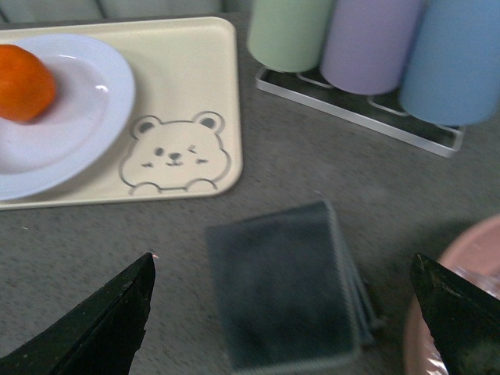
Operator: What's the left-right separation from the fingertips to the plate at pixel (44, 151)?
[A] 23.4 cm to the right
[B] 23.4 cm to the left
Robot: [B]
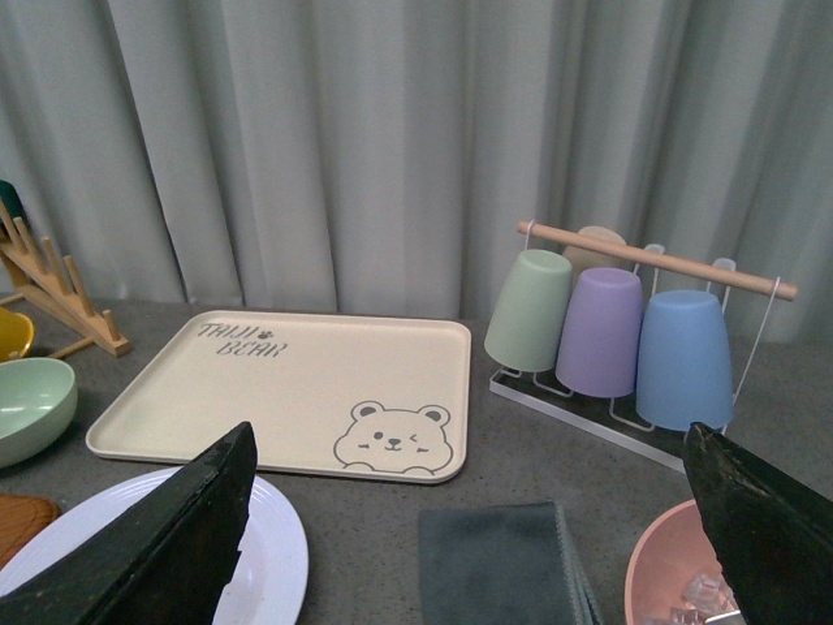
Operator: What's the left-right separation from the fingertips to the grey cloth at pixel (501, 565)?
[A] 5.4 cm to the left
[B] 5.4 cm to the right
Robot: [B]
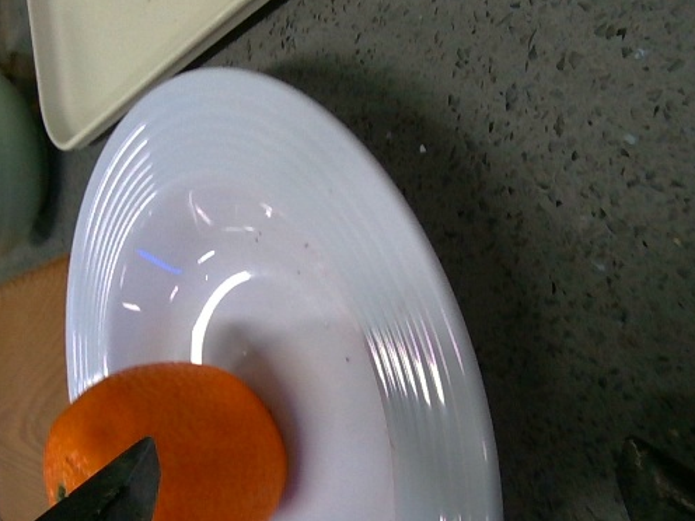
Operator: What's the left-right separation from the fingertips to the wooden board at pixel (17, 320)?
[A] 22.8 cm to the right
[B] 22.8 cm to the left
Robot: [B]
